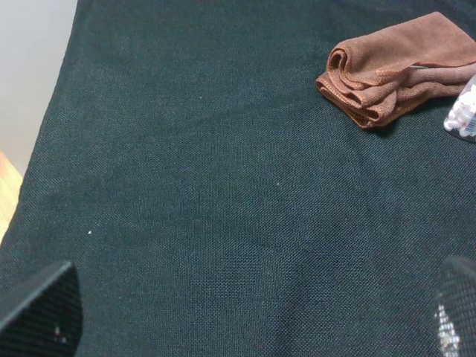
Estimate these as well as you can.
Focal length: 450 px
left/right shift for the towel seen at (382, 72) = right by 0.132 m
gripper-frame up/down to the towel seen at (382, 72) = up by 0.002 m
